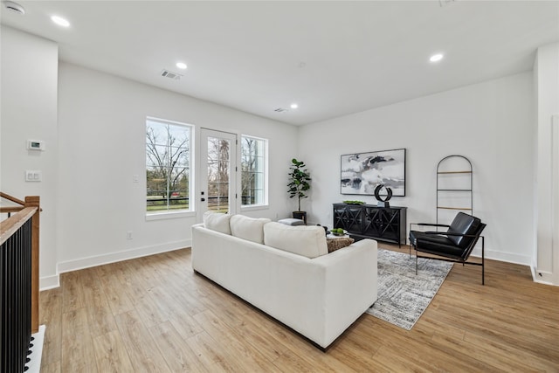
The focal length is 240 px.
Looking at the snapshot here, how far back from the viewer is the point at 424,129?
171 inches

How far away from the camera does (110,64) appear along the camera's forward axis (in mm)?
3209

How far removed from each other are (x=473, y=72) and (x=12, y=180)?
5939 mm

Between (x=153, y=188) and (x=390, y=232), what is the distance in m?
4.36

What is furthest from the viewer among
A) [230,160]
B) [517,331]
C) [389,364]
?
[230,160]

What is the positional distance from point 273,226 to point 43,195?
270cm

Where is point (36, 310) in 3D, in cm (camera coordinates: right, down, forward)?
(-183, 93, 177)

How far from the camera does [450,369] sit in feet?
4.98

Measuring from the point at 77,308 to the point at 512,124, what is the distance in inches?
234

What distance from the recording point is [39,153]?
104 inches

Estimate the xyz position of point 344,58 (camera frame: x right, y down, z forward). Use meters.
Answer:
(0.84, -1.66, 3.04)

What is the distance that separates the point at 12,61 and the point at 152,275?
280 centimetres

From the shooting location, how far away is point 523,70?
3.37m

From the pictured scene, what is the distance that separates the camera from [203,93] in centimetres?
420

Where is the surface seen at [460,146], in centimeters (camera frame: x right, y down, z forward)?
(307, -68, 398)

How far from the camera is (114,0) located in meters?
2.11

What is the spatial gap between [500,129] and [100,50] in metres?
5.70

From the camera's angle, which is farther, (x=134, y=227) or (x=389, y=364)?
(x=134, y=227)

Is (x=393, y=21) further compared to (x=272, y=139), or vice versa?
(x=272, y=139)

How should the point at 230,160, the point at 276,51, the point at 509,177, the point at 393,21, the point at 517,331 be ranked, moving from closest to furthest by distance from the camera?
the point at 517,331, the point at 393,21, the point at 276,51, the point at 509,177, the point at 230,160

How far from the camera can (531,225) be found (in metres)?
3.39

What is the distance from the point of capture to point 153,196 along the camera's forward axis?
4.02 metres

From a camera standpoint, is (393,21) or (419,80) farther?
(419,80)
